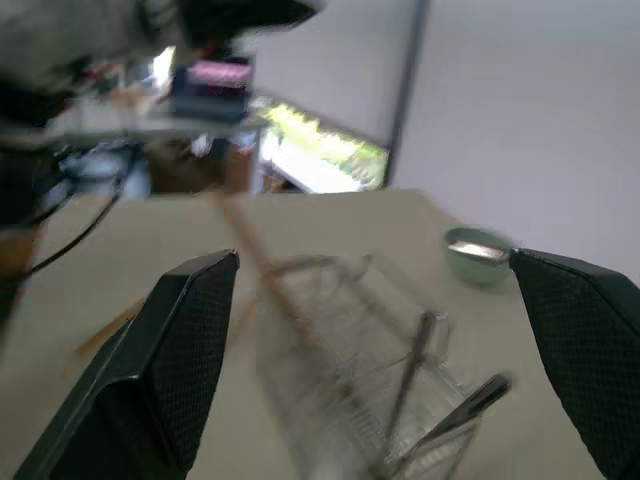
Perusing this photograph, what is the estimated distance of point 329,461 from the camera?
0.336 metres

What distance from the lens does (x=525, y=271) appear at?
9.6 centimetres

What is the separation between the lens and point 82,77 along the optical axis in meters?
0.263

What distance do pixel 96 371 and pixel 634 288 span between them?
9.3 centimetres

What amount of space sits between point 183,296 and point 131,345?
0.042 ft

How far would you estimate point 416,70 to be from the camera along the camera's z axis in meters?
1.016

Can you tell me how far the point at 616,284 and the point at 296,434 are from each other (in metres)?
0.344

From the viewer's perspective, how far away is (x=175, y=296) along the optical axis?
7.1 cm

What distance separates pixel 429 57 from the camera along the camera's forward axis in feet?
3.210

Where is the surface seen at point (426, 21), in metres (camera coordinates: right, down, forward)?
(0.276, -0.543, 0.963)

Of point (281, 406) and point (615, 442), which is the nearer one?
point (615, 442)

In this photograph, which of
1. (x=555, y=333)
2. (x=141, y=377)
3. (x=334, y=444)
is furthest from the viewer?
(x=334, y=444)

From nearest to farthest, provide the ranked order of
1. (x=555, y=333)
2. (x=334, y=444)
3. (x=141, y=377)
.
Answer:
(x=141, y=377) → (x=555, y=333) → (x=334, y=444)

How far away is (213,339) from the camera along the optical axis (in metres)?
0.082

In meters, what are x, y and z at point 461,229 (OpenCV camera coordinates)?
(0.265, -0.021, 0.709)

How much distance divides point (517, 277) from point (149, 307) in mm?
87

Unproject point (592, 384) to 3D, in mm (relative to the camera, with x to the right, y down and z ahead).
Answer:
(52, 27, 72)

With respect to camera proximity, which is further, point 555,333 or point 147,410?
point 555,333

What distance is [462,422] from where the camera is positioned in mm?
241

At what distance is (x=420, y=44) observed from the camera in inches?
38.83

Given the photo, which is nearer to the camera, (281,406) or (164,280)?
(164,280)

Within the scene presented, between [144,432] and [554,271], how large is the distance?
0.085 m
